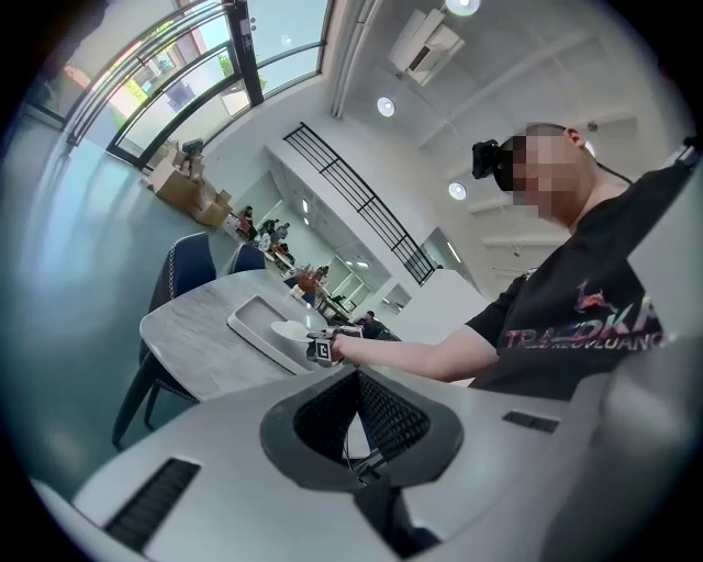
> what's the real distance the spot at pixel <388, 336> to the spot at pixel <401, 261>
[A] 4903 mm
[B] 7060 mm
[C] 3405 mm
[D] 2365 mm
D
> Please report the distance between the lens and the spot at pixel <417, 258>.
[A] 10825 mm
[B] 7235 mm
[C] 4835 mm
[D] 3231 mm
C
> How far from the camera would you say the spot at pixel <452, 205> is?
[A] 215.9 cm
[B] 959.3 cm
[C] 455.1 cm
C
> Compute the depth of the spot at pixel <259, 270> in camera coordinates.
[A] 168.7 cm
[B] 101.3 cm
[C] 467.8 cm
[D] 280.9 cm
B
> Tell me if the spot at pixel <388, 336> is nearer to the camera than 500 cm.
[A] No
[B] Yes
B
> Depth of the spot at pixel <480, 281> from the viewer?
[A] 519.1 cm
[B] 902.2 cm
A
